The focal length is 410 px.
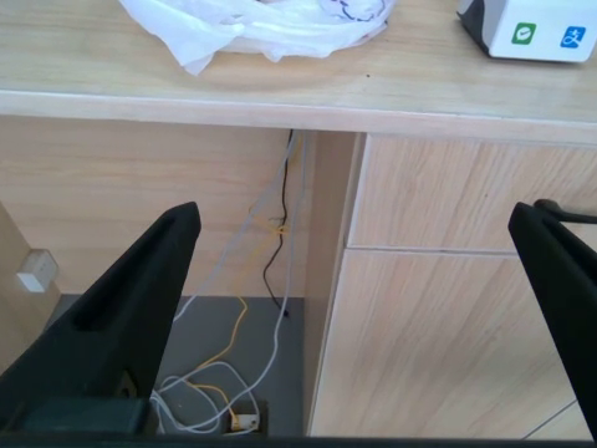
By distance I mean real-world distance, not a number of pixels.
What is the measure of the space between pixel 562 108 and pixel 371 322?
313 mm

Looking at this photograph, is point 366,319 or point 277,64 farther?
point 366,319

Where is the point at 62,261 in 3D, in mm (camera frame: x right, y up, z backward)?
(-653, -107, -1175)

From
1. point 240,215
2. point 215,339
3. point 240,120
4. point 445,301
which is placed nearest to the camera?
point 240,120

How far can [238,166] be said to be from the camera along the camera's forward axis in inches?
35.83

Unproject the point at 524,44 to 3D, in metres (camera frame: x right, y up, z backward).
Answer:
(0.194, 0.155, -0.340)

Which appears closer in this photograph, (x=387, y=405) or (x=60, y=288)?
(x=387, y=405)

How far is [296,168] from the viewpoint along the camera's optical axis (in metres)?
0.901

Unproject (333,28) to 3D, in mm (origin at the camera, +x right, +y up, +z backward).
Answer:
(27, 148, -310)

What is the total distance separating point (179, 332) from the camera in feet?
3.856

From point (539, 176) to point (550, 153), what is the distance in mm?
26

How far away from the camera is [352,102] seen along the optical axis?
29.3 centimetres

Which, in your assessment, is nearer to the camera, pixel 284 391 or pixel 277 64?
pixel 277 64

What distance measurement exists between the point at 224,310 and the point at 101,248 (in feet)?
1.222

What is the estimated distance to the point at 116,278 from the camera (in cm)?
9.7

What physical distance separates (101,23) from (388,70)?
25.0 cm

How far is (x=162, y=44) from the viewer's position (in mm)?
344

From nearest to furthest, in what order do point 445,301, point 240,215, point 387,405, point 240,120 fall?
point 240,120
point 445,301
point 387,405
point 240,215

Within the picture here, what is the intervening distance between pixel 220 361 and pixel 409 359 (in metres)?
0.684

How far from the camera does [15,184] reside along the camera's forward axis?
0.973 meters

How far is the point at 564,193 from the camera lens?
355mm

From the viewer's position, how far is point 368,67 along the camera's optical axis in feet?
1.053

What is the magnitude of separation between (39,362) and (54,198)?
1.068 meters
